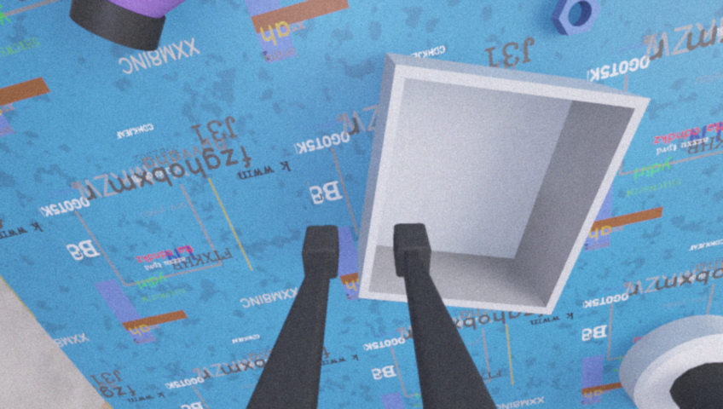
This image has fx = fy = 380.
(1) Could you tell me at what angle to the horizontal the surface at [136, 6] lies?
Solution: Approx. 51 deg
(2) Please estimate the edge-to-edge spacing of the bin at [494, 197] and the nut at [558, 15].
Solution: Approx. 1.8 cm
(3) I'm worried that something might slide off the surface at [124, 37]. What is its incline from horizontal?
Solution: Approx. 36 deg
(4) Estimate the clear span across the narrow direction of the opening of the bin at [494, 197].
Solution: Approx. 9.2 cm
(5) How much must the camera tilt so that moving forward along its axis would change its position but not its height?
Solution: Approx. 63 deg
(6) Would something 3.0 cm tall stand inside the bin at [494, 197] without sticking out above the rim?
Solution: Yes
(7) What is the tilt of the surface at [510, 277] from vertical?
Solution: Approx. 0 deg
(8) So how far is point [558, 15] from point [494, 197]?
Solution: Approx. 9.3 cm
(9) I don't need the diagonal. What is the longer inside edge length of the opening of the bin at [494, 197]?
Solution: Approx. 10.2 cm
